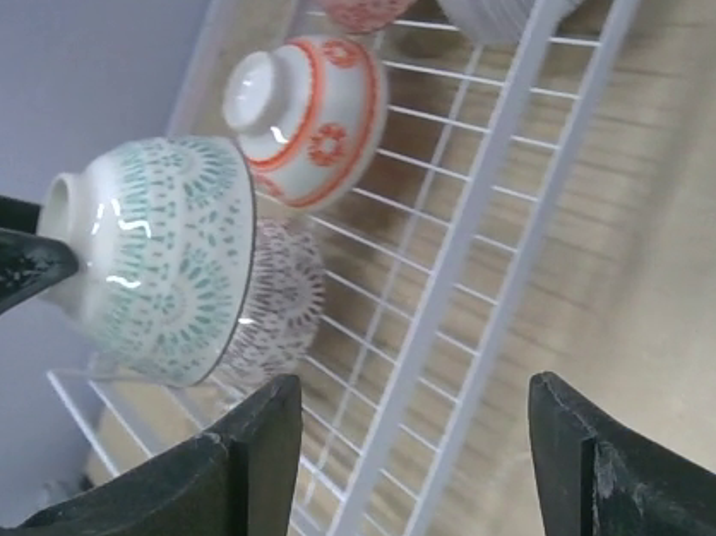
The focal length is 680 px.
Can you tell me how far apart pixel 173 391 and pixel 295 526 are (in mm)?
192

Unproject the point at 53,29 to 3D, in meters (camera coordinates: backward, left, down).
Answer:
(-0.620, 0.262, -0.205)

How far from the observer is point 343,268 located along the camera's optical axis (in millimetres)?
478

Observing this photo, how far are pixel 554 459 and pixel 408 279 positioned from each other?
12.43 inches

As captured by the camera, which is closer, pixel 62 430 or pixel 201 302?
pixel 201 302

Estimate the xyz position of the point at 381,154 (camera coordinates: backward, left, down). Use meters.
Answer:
(-0.472, -0.017, -0.077)

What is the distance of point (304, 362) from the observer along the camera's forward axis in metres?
0.485

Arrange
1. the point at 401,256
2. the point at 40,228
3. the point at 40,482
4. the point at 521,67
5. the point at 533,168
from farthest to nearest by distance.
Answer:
1. the point at 40,482
2. the point at 401,256
3. the point at 533,168
4. the point at 40,228
5. the point at 521,67

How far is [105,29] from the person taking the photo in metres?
0.645

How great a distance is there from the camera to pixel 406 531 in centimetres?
31.8

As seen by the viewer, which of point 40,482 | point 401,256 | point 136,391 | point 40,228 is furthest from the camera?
point 40,482

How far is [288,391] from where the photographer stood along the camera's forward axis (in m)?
0.134

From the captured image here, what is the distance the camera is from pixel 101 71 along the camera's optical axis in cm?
65.0

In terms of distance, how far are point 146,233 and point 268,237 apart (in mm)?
154

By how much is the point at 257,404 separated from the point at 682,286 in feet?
0.816

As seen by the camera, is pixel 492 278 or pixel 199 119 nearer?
pixel 492 278

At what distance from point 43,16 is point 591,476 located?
0.650 m

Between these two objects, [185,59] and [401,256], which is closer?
[401,256]

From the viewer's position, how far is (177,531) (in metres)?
0.074

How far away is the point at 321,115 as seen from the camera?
39.4 centimetres

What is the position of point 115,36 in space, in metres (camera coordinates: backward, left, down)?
(-0.651, 0.221, -0.211)

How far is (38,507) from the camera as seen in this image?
714 millimetres

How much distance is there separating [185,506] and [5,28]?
629mm
